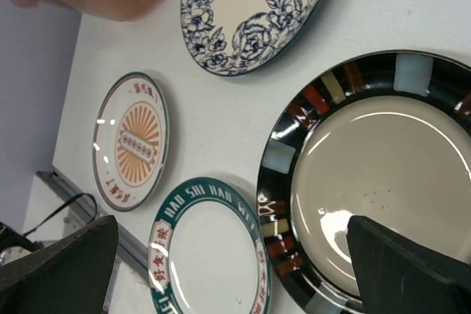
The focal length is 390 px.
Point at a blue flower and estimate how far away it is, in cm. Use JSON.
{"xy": [255, 35], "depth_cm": 41.0}
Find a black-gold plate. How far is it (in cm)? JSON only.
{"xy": [453, 88], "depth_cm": 25.8}
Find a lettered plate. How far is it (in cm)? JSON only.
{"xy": [207, 260], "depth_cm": 44.0}
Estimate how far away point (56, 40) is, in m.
0.76
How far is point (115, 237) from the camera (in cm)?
14.9
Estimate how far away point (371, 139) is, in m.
0.31
